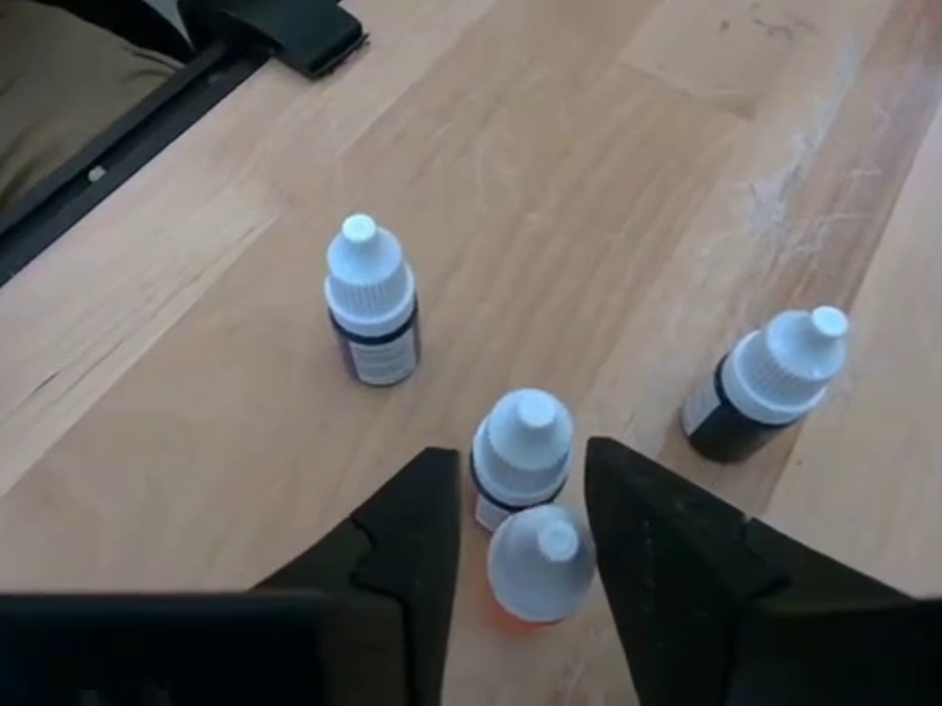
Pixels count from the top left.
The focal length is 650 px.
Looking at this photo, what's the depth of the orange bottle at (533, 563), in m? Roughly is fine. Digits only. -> 0.10
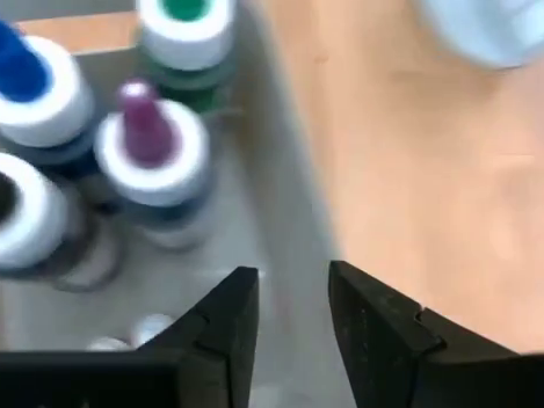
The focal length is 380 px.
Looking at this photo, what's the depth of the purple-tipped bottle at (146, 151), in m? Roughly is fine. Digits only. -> 0.09
